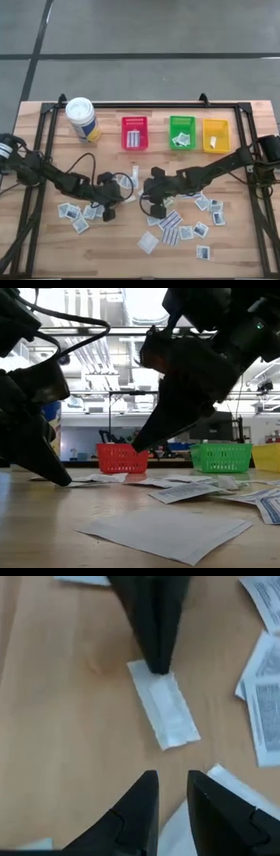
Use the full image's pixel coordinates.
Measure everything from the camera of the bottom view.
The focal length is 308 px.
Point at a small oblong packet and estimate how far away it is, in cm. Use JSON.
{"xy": [164, 705], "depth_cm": 16.8}
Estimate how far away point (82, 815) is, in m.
0.148
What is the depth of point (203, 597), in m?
0.199
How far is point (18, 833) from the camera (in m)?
0.146
